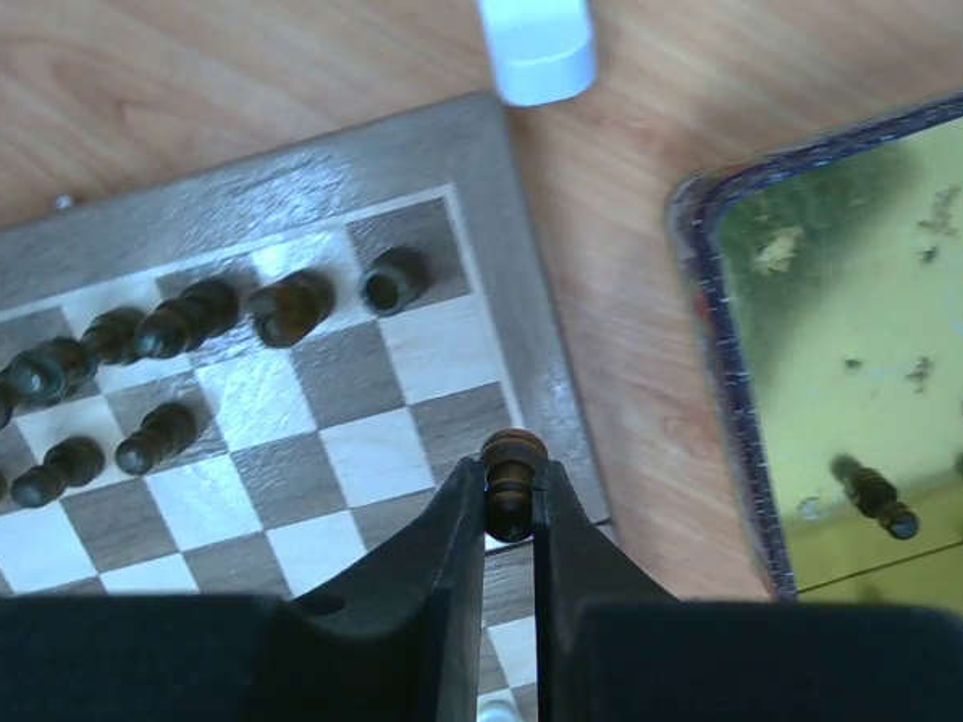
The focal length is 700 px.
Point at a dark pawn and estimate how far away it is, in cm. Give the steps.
Location: (168, 428)
Edges: (117, 461), (191, 415)
Apparent size = sqrt((191 - 117)^2 + (461 - 415)^2) = 87 px
Physical size: about 2.7 cm
Distance = focal length * physical size / apparent size = 700 * 2.7 / 87 = 21.7 cm
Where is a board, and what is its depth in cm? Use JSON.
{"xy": [344, 419], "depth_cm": 22.5}
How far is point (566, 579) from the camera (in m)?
0.08
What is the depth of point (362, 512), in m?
0.24
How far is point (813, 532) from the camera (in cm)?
27.1
